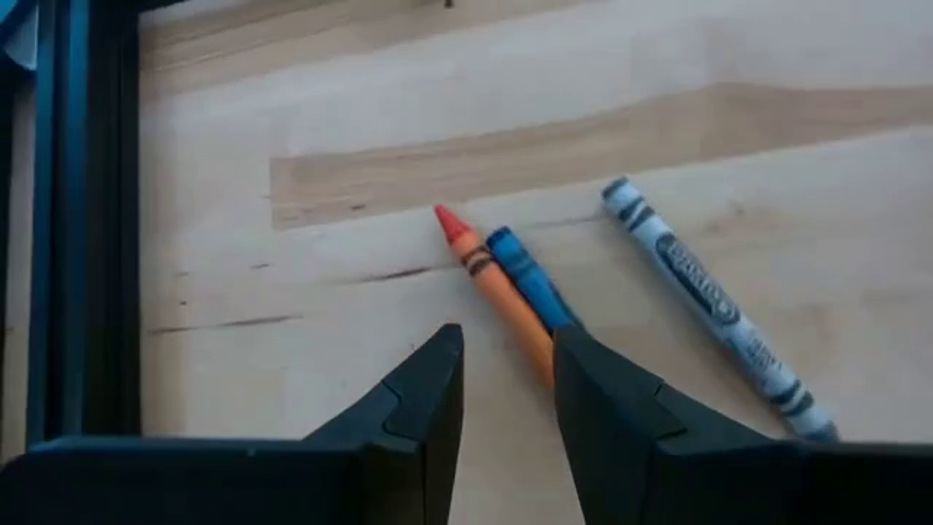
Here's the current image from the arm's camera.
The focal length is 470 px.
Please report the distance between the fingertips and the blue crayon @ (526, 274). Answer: Close to 0.027 metres.
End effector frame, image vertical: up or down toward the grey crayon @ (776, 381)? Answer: Nudge it down.
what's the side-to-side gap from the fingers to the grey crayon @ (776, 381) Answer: It comes to 0.068 metres right.
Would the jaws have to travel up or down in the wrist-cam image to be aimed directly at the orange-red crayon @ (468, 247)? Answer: Direction: up.
